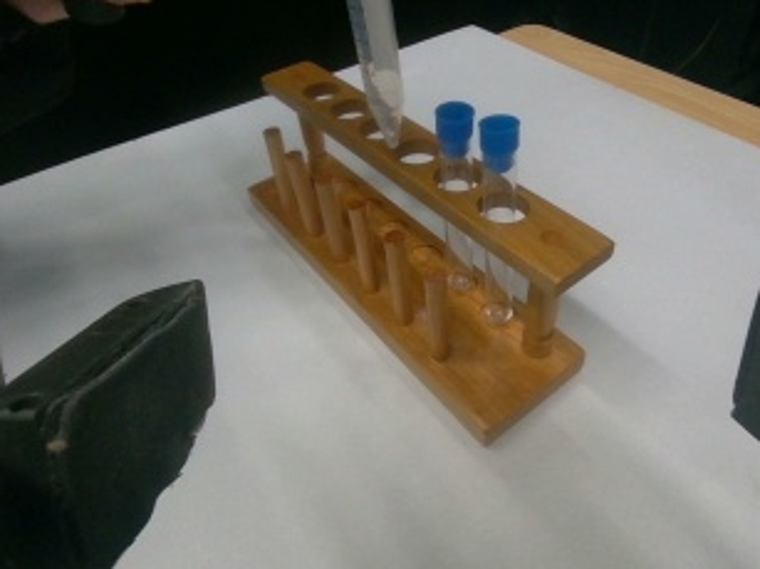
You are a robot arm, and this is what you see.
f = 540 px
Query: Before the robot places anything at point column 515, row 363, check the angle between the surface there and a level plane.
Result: 2°
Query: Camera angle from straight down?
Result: 45°
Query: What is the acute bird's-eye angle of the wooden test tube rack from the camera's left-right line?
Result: 55°
